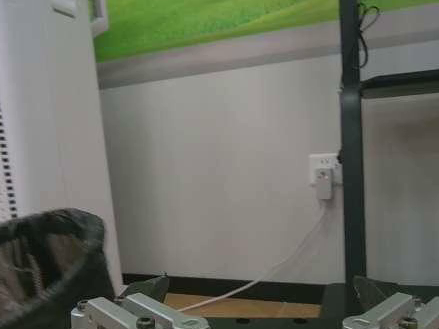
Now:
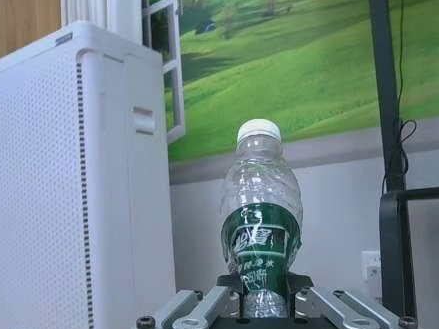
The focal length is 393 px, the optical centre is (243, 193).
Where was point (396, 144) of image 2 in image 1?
[355, 35]
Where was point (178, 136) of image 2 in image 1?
[100, 30]
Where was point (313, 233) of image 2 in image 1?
[260, 138]
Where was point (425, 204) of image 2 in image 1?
[379, 103]
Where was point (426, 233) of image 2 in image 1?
[375, 133]
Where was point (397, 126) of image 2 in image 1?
[358, 13]
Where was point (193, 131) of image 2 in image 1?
[118, 24]
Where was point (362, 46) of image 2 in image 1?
out of view
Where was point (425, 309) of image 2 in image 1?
[370, 208]
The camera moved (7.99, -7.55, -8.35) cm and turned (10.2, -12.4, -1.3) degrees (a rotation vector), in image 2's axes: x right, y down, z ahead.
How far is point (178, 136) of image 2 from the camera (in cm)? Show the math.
In image 1: (100, 30)
Lens distortion: small
With the camera's turn undone = (100, 30) rotated by (-10.2, 12.4, 1.3) degrees = (198, 111)
Disparity in y = 111 − 136 = -25 px
Pixels from centre = 111 − 193 = -82 px
Depth = (focal length × move down − pixels from centre × move ahead) ÷ disparity = (393 × (-7.55) − (-82) × (-8.35)) ÷ (-25) = (-2967.15 − 684.7) ÷ (-25) = -3651.85 ÷ (-25) = 146.1 cm
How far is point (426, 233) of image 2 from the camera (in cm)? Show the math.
In image 1: (375, 133)
Lens distortion: small
With the camera's turn undone = (375, 133) rotated by (-10.2, 12.4, 1.3) degrees = (477, 205)
Disparity in x = 477 − 426 = 51 px
Pixels from centre = 477 − 243 = 234 px
Depth = (focal length × move right − pixels from centre × move ahead) ÷ disparity = (393 × 7.99 − 234 × (-8.35)) ÷ 51 = (3140.07 − (-1953.9)) ÷ 51 = 5093.97 ÷ 51 = 99.9 cm
